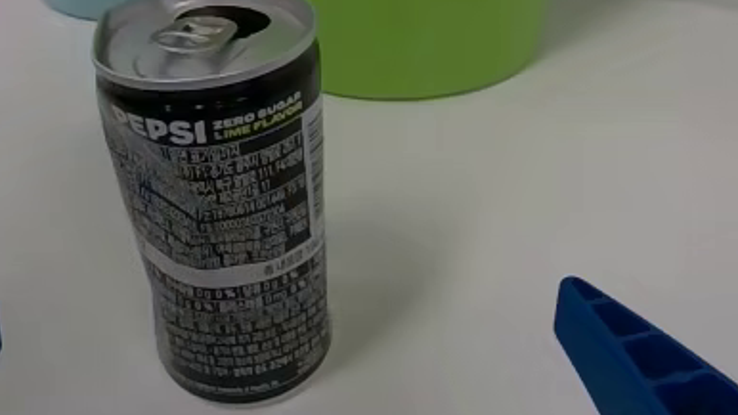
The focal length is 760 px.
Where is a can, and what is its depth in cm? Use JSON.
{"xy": [213, 125], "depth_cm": 15.5}
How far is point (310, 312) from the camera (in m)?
0.20
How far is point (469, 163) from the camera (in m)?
0.29
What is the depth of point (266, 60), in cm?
15.7
